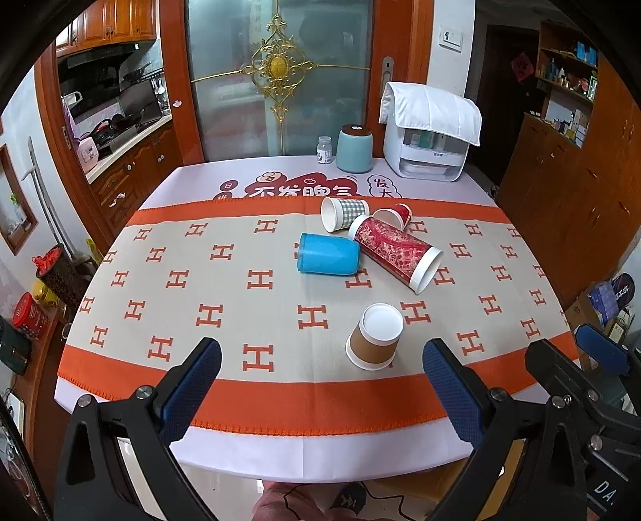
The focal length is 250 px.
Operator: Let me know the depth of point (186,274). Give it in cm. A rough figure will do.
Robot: 47 cm.
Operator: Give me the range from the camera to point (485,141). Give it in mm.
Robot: 2546 mm.
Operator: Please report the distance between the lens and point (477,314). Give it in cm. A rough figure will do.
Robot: 41 cm.
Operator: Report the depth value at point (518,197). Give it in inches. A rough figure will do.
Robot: 65 in.
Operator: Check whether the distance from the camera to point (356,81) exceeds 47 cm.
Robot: Yes.
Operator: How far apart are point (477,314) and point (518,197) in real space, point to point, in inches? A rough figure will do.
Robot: 84 in.
